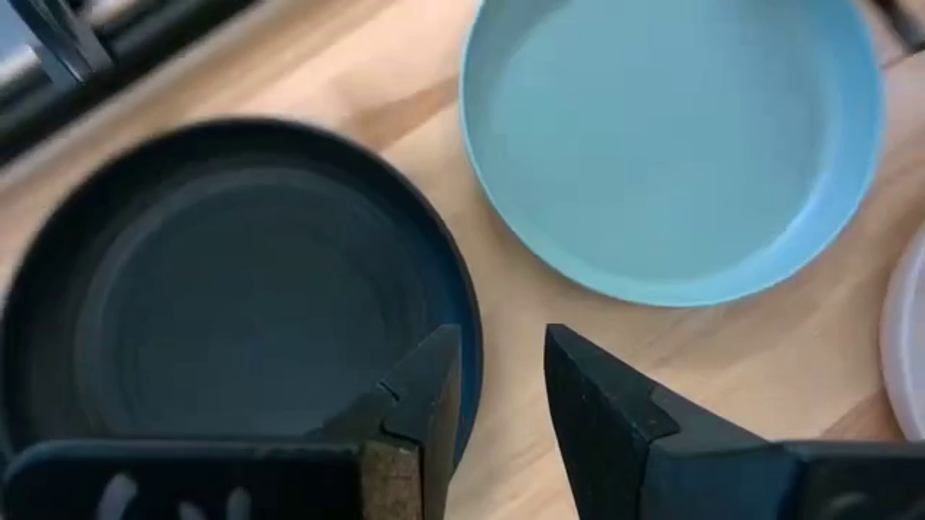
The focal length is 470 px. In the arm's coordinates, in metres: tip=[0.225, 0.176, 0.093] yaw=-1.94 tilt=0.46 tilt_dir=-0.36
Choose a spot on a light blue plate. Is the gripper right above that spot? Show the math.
Light blue plate: pixel (672, 120)
Going straight down, the gripper lands at: (490, 331)
Gap right in the image ≈ 0.087 m
Gap up in the image ≈ 0.098 m
Image right, in the arm's axes = (cos(yaw), sin(yaw)) = (cos(-1.94), sin(-1.94)) = (-0.361, -0.933)
Image up, in the arm's axes = (-sin(yaw), cos(yaw)) = (0.933, -0.361)
Move = gap right · image right + gap up · image up = 0.087 · (-0.361, -0.933) + 0.098 · (0.933, -0.361) = (0.060, -0.117) m
New position = tip + move = (0.225, 0.176) + (0.060, -0.117) = (0.285, 0.059) m
Distance to move = √(0.060² + (-0.117)²) = 0.131 m
Lined up (within 0.02 m)? 0.131 ≥ 0.02, so no
